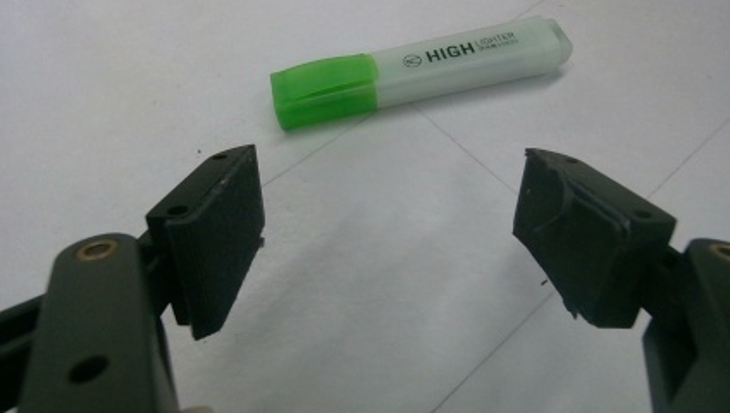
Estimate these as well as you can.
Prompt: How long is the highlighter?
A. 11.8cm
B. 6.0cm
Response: A

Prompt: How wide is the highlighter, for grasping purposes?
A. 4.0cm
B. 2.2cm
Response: B

